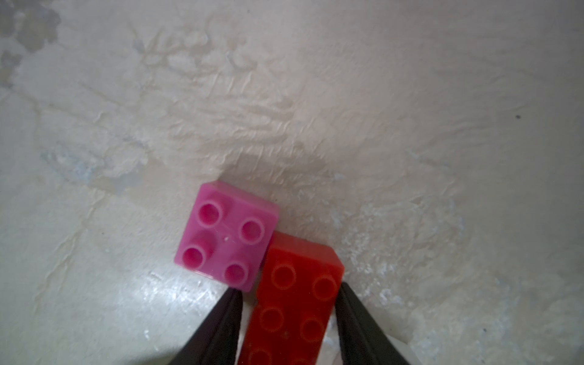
depth at the pink brick at (232, 222) = 8.0 cm.
the pink brick at (232, 222) left/right of gripper = Left.
Vertical fingertip aim correction toward the pink brick at (232, 222) (wrist cam) = Up.
